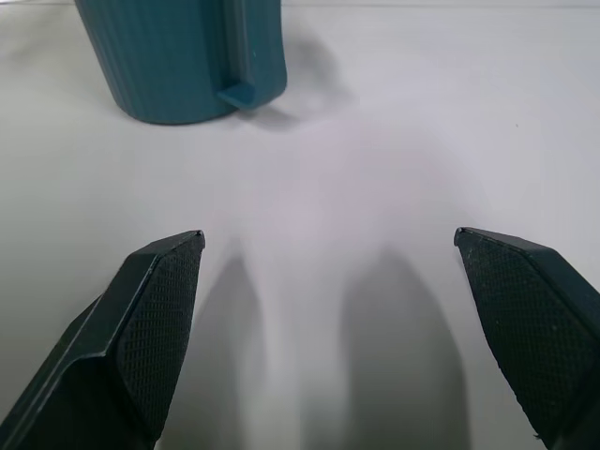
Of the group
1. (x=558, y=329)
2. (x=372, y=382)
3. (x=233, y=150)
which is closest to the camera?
(x=558, y=329)

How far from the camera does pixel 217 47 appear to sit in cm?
15.6

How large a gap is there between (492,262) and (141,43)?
151 mm

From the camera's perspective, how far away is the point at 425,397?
96mm

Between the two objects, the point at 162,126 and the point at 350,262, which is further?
the point at 162,126

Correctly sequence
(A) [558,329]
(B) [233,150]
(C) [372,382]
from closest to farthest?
(A) [558,329]
(C) [372,382]
(B) [233,150]

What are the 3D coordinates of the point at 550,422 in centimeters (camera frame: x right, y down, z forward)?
(4.4, 3.4, 6.3)

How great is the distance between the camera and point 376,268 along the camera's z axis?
4.85 inches

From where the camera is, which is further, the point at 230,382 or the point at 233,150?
the point at 233,150

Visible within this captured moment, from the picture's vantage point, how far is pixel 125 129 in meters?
0.18

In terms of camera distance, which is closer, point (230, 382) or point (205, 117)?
point (230, 382)

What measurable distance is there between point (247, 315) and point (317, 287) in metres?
0.02

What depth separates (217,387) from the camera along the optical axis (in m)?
0.10

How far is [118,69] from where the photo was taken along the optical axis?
0.16 metres

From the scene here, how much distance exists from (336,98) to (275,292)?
121mm

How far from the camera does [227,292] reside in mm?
118

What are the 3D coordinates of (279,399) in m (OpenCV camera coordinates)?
(-0.004, 0.047, 0.098)

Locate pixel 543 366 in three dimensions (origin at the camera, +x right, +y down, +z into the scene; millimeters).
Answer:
(45, 25, 66)

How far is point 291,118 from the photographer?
18.4cm

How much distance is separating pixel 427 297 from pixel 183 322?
74 millimetres

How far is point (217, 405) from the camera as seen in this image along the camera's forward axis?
0.10 m

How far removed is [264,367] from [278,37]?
0.12m
